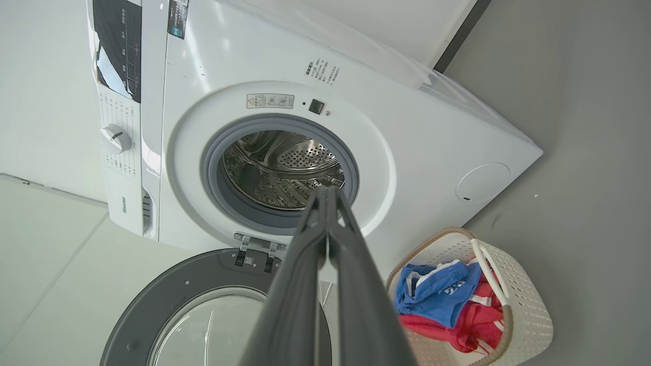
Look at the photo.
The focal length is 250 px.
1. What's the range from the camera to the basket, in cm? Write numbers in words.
Thirty-seven centimetres
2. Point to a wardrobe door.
No wardrobe door visible
